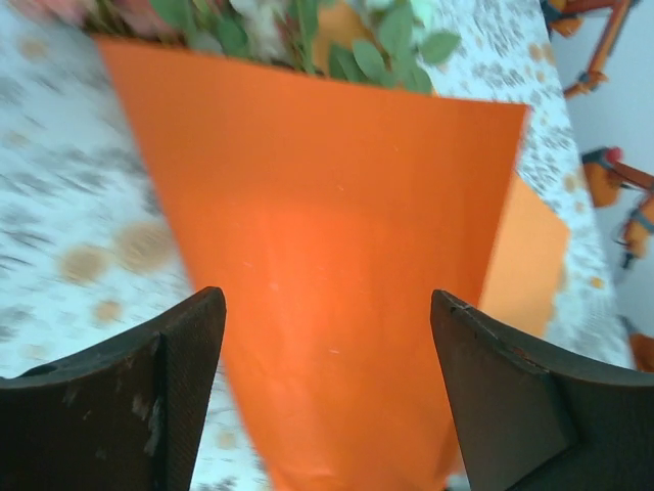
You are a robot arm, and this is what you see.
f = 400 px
Give me the range from the camera to the point at <530, 314>.
The camera is separated from the point at <530, 314> by 49.6 cm.

More than 14 cm between the camera and the point at <264, 412>?
Yes.

For my depth test, please say which of the point at <181, 258> and the point at <148, 332> is the farther object.
For the point at <181, 258> versus the point at <148, 332>, the deeper object is the point at <181, 258>.

